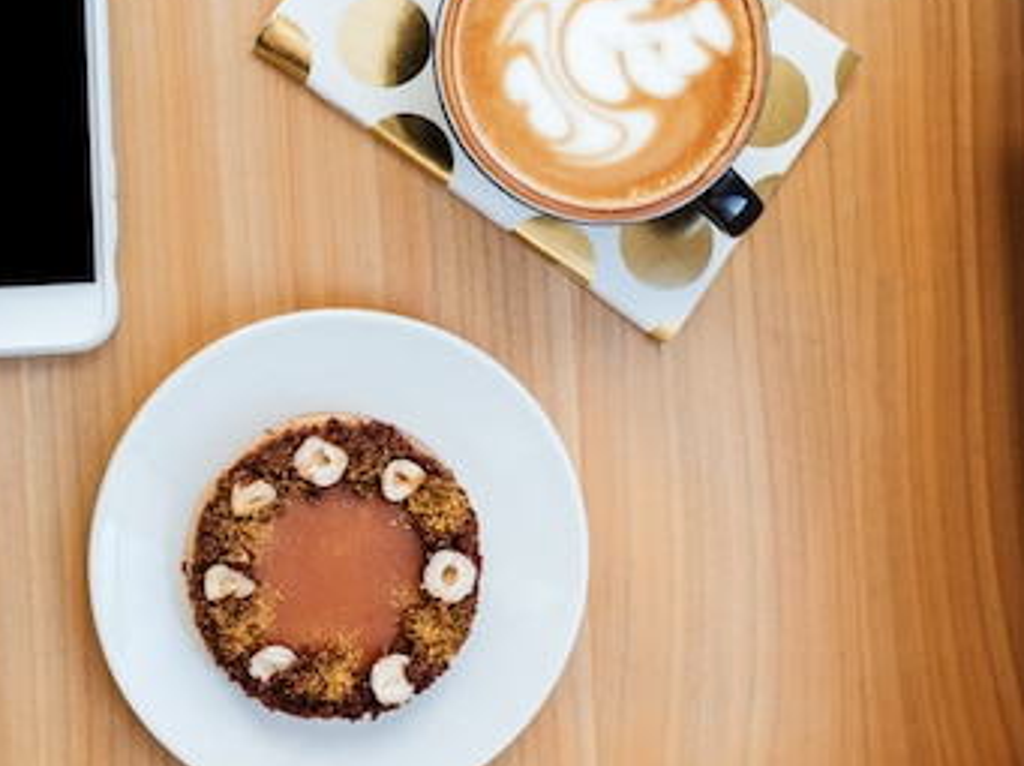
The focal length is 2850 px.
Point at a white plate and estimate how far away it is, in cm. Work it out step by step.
Location: (457, 437)
Opposite edges: (175, 755), (499, 370)
Size in the image = √((499 − 175)² + (755 − 370)²) = 503 px
Real size ≈ 12.6 cm
Distance = focal length × real size ÷ size in the image = 2850 × 12.6 ÷ 503 = 71.4 cm
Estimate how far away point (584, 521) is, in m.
0.716
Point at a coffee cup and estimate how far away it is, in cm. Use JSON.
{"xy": [605, 58], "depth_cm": 70.2}
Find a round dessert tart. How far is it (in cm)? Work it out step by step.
Location: (334, 569)
Opposite edges: (298, 716), (370, 419)
Size in the image = √((370 − 298)² + (716 − 419)²) = 306 px
Real size ≈ 7.6 cm
Distance = focal length × real size ÷ size in the image = 2850 × 7.6 ÷ 306 = 70.8 cm
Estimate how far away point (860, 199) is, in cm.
74.6
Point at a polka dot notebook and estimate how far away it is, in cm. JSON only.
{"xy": [400, 7], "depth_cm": 73.6}
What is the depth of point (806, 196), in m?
0.744
